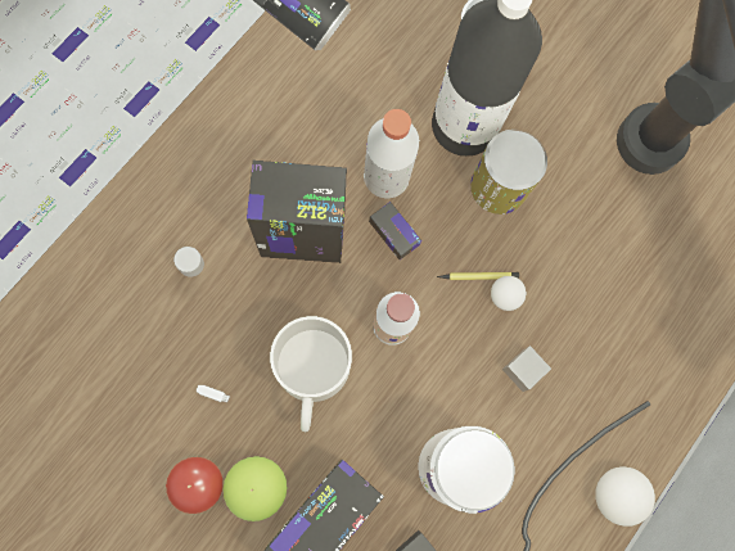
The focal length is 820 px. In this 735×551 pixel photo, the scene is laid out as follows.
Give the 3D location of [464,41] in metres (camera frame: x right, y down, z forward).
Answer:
(0.099, -0.237, 0.832)

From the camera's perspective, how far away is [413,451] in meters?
0.980

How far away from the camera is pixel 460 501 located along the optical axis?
0.825 meters

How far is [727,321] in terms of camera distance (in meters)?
1.028

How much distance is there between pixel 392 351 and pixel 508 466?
0.229 m

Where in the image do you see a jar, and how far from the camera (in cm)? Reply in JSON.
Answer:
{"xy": [467, 469], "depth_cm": 83.2}

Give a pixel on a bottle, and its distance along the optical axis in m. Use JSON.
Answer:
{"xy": [391, 154], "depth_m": 0.911}

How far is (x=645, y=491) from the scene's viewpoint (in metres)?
0.919

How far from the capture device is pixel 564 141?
107.0cm

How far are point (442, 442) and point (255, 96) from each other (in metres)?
0.507

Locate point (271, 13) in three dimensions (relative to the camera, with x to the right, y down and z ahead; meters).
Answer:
(-0.086, -0.237, 0.749)

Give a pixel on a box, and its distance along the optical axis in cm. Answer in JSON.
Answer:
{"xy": [297, 211], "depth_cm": 85.8}

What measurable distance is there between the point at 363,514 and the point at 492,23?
52.8 centimetres

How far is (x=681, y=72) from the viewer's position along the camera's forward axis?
2.858 ft

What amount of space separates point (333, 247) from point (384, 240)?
0.331ft

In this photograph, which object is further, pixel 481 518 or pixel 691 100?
pixel 481 518

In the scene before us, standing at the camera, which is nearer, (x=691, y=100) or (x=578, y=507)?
(x=691, y=100)

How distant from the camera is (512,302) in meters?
0.984

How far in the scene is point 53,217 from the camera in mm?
1749

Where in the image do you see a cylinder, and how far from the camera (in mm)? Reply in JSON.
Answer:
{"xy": [189, 261], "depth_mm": 988}
